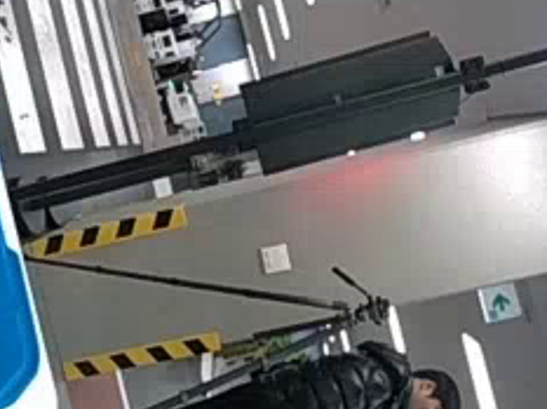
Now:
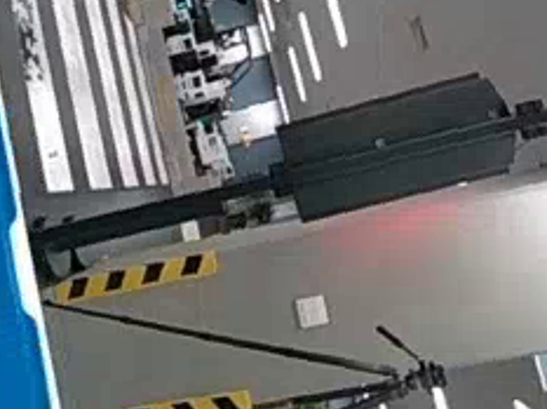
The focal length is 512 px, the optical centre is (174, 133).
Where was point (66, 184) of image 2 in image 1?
[39, 145]
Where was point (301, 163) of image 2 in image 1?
[264, 119]
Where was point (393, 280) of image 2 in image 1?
[350, 228]
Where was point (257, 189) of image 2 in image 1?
[222, 144]
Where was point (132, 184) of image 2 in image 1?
[104, 144]
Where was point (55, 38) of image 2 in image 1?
[22, 0]
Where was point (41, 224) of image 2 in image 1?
[15, 183]
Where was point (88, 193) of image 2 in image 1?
[60, 154]
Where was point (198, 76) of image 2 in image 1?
[168, 35]
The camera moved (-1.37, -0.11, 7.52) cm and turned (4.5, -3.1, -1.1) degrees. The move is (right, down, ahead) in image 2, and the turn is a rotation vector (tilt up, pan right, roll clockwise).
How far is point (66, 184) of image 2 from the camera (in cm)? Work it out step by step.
In image 1: (39, 145)
Lens distortion: small
Corrected for the turn = (39, 145) rotated by (-4.5, 3.1, 1.1) degrees = (67, 183)
Disparity in x = 67 - 66 = 1 px, too small to triangulate
Estimated depth ≈ 298.1 cm
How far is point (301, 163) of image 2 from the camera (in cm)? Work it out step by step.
In image 1: (264, 119)
Lens distortion: small
Corrected for the turn = (264, 119) rotated by (-4.5, 3.1, 1.1) degrees = (293, 161)
Disparity in x = 293 - 301 = -8 px, too small to triangulate
Estimated depth ≈ 166.6 cm
